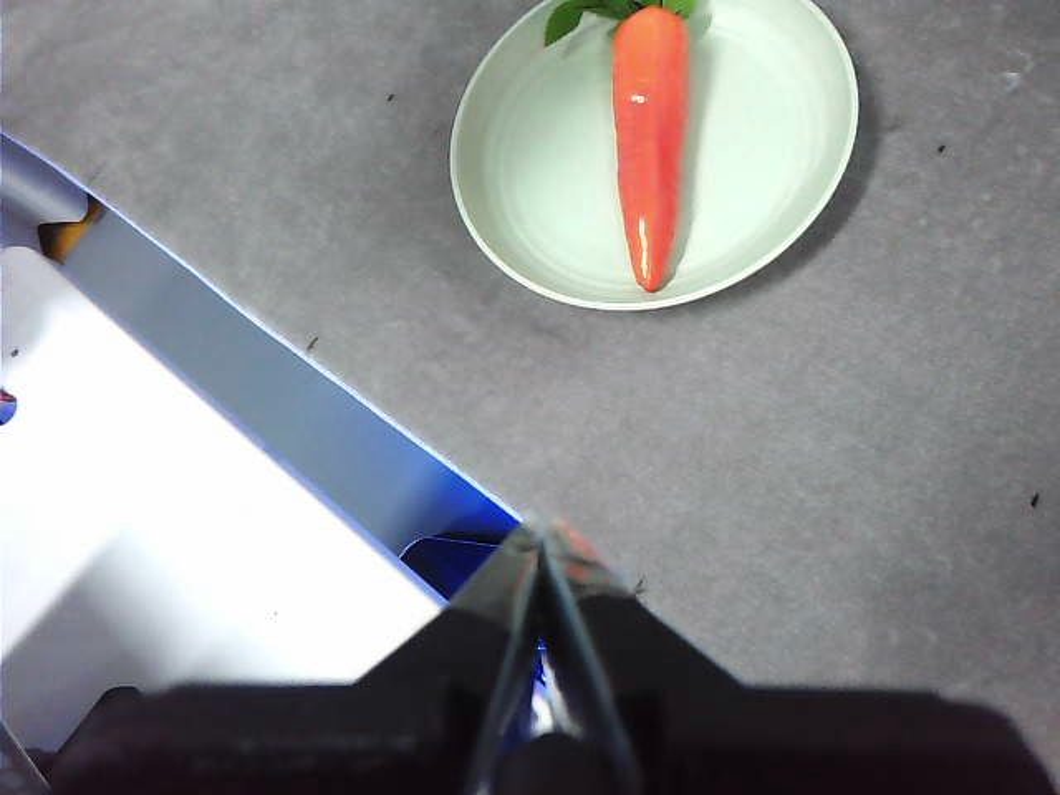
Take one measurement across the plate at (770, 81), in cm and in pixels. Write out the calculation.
Physical size: about 19.3 cm
Edge pixels: (451, 154), (848, 154)
Apparent size = 848 - 451 = 397 px
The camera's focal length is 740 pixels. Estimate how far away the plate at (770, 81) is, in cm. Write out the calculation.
Depth = focal length * physical size / apparent size = 740 * 19.3 / 397 = 36.0 cm
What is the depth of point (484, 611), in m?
0.095
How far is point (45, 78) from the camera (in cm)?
52.8
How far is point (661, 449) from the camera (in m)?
0.340
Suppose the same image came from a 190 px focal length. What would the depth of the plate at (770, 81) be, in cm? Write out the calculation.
Depth = focal length * physical size / apparent size = 190 * 19.3 / 397 = 9.2 cm
